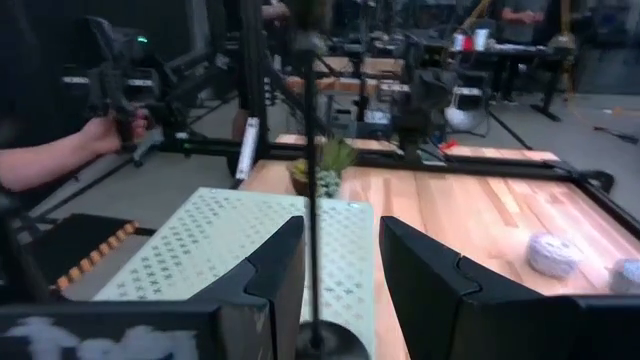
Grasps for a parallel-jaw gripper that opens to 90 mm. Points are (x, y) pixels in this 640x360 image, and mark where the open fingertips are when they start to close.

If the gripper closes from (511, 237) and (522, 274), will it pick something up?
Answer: No

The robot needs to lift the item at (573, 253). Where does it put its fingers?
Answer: [[517, 247], [582, 274]]

